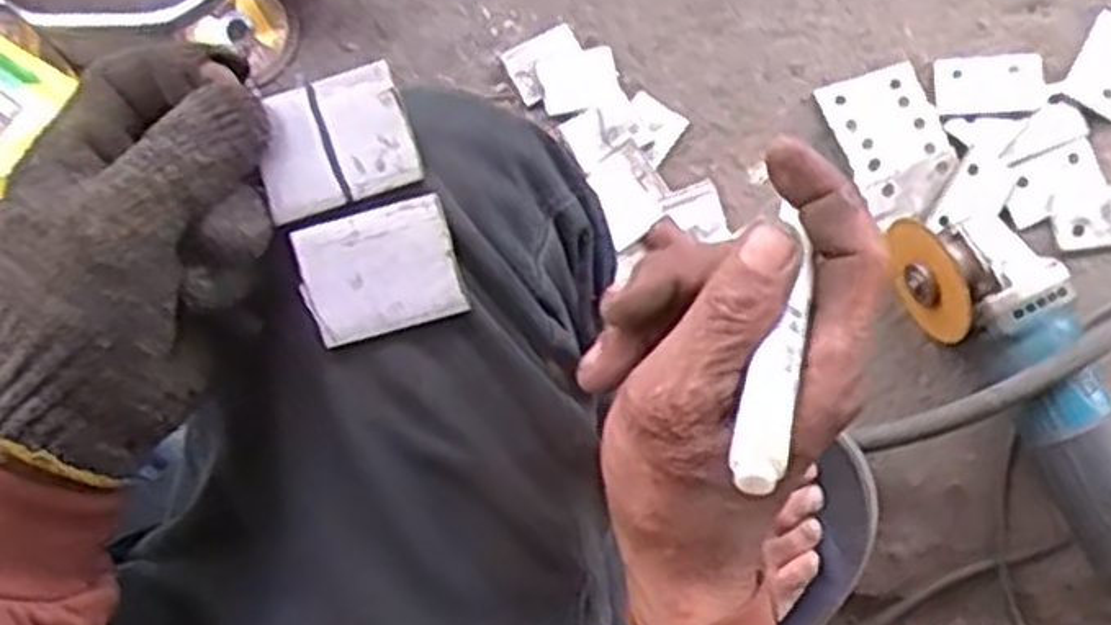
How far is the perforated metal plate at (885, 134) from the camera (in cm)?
75.6
